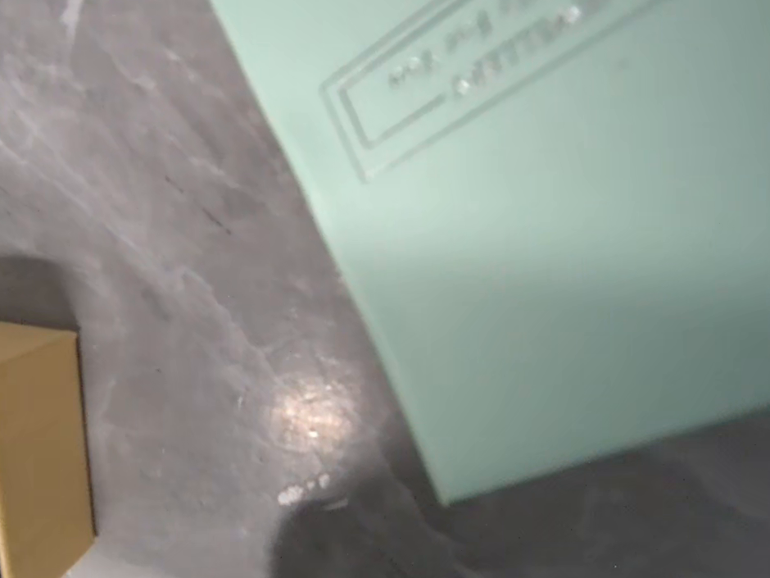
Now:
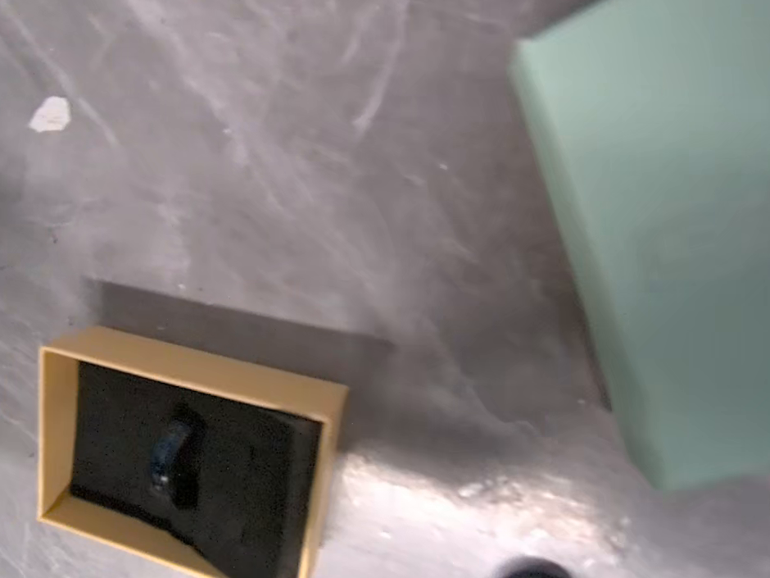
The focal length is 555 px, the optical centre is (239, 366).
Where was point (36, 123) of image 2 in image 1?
out of view
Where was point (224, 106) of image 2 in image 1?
out of view
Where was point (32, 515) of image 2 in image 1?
out of view
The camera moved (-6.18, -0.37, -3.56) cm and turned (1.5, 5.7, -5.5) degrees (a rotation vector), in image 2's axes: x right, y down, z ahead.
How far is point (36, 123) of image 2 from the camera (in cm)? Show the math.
Same point in image 1: out of view, so can't triangulate
Depth ≈ 15.7 cm
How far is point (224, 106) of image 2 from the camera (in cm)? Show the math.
Same point in image 1: out of view, so can't triangulate
Depth ≈ 13.9 cm
